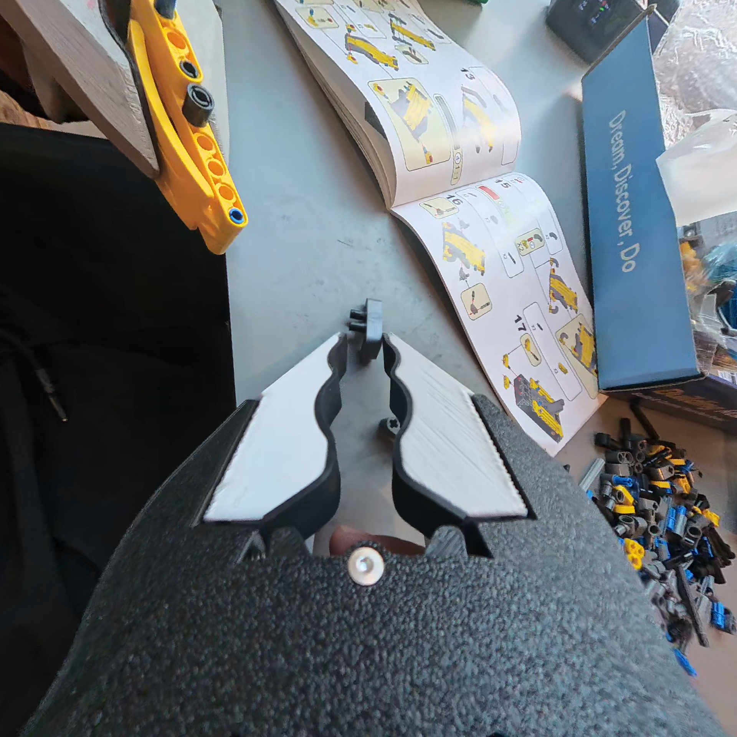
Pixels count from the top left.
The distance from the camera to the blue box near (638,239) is 219 mm.
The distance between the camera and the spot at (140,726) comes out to 37 mm.
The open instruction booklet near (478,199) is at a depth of 206 mm.
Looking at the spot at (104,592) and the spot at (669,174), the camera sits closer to the spot at (104,592).
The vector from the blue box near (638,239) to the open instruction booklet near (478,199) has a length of 120 mm.
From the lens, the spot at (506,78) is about 268 mm away.
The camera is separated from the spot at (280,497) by 67 mm.
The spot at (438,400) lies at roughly 95 mm from the camera.
